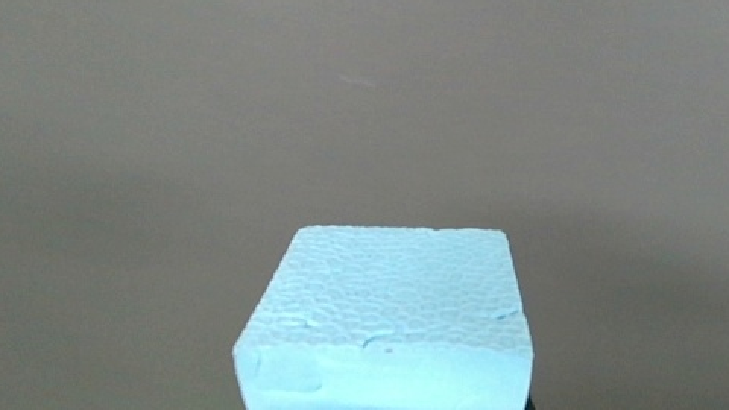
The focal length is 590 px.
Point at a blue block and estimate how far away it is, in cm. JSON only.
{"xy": [381, 351], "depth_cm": 11.2}
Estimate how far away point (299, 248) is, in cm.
15.0
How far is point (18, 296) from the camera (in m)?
0.55
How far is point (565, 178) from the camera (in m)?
0.52
